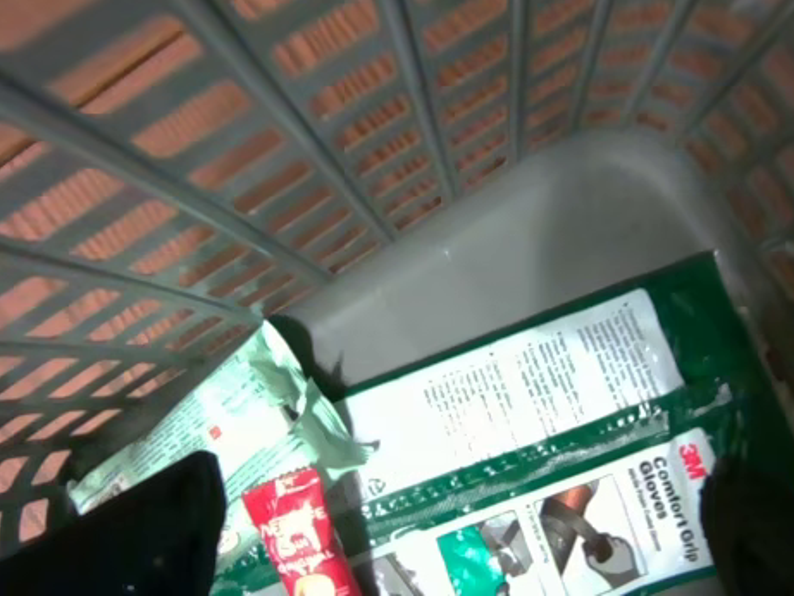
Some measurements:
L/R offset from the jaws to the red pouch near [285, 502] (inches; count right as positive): -3
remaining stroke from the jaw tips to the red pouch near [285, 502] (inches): 4
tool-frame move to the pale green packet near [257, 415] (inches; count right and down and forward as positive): [-4, +4, +5]
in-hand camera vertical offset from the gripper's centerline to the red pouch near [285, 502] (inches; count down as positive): +5
